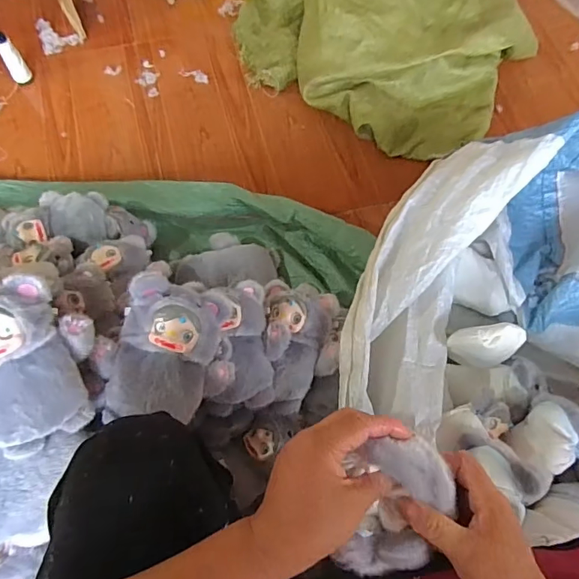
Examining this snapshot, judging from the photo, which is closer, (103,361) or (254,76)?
(103,361)

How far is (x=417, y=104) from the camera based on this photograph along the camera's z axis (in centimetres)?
106.7

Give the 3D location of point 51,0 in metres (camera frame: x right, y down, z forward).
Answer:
(-0.610, -0.735, 1.241)

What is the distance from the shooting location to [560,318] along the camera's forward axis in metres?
0.779

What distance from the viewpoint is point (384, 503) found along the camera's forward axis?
35.9 centimetres

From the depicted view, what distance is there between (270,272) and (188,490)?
52.5 centimetres

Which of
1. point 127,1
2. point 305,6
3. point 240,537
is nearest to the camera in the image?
point 240,537

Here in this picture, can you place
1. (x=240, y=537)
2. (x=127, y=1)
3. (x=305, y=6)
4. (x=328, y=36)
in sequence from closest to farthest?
(x=240, y=537), (x=328, y=36), (x=305, y=6), (x=127, y=1)

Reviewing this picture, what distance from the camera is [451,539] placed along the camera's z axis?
1.066ft

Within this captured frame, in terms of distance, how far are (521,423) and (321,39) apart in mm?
842

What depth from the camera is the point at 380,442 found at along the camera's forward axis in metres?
0.343

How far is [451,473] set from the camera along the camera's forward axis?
357 millimetres

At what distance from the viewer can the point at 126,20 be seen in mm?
1198

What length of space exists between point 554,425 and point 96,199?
835 mm

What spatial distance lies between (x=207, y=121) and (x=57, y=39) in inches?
17.26

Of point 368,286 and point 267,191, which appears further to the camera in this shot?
point 267,191

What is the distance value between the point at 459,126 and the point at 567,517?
2.498 feet

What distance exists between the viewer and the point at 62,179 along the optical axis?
3.245ft

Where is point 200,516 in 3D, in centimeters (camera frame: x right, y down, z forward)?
(-7.6, 19.5, 38.4)

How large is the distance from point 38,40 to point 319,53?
67.8 cm

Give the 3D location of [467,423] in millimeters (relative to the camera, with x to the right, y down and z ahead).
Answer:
(253, 192, 641)

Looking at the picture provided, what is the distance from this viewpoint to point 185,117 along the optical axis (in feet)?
3.494

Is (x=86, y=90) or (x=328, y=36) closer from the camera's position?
(x=328, y=36)
